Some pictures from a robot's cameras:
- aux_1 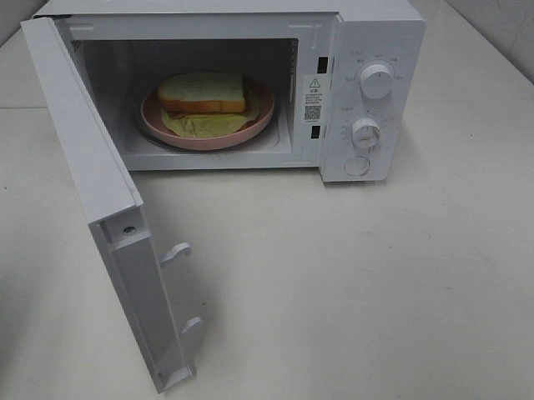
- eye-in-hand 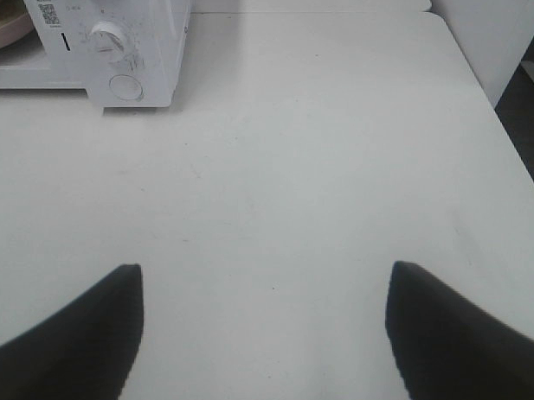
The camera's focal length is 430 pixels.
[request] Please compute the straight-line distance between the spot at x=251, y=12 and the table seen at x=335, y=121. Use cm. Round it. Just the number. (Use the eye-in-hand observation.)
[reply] 27
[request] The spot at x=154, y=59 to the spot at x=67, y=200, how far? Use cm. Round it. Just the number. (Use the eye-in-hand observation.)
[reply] 17
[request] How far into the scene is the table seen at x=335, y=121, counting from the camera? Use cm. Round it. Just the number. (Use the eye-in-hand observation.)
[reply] 52
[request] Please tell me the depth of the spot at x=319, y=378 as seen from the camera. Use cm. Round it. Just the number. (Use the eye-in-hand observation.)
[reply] 35
